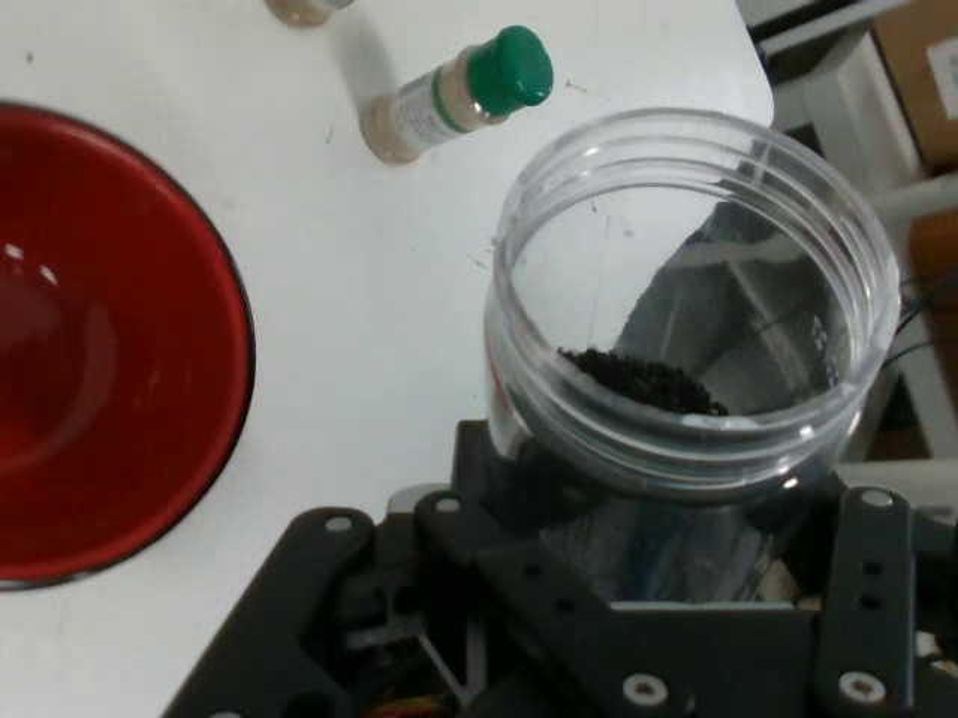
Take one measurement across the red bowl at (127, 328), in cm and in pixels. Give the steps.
Physical size ≈ 13.9 cm
Edge pixels: (127, 145), (127, 555)
Size in pixels = 555 − 145 = 410 px
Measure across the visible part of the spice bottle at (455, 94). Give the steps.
Physical size ≈ 3.2 cm
Edge pixels: (441, 66), (472, 128)
Size in pixels = √((472 − 441)² + (128 − 66)²) = 69 px
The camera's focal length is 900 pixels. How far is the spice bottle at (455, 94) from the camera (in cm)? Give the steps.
Distance from the camera = focal length × physical size ÷ size in pixels = 900 × 3.2 ÷ 69 = 41.7 cm
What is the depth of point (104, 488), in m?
0.326
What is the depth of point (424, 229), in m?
0.490
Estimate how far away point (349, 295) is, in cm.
45.0
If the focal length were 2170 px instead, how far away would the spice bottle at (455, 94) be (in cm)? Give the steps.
Distance from the camera = focal length × physical size ÷ size in pixels = 2170 × 3.2 ÷ 69 = 100.6 cm
